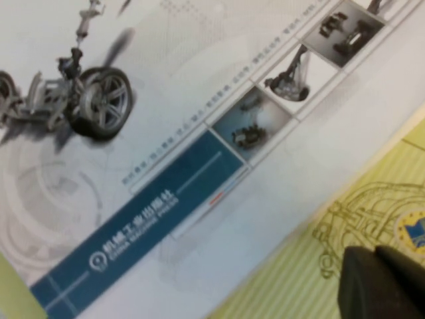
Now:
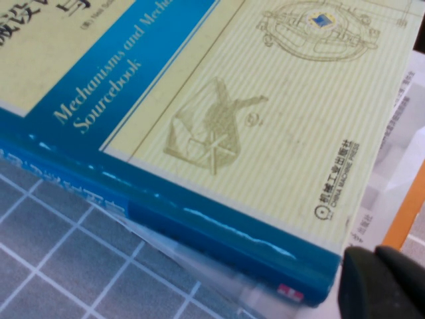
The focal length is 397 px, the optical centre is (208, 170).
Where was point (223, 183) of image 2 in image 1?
out of view
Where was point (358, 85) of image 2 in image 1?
out of view
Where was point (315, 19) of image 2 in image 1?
[409, 228]
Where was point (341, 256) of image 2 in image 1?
out of view
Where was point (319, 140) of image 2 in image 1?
out of view
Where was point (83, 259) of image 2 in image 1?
out of view
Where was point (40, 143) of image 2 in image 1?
out of view
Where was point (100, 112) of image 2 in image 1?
out of view
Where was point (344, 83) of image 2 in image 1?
out of view
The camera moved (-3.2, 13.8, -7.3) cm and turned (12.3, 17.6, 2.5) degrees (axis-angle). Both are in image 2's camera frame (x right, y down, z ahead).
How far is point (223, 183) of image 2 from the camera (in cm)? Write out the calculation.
In image 1: out of view, so can't triangulate
Depth by eye: about 17.3 cm
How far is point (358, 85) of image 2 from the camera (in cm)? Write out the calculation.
In image 1: out of view, so can't triangulate
Depth by eye: about 20.3 cm
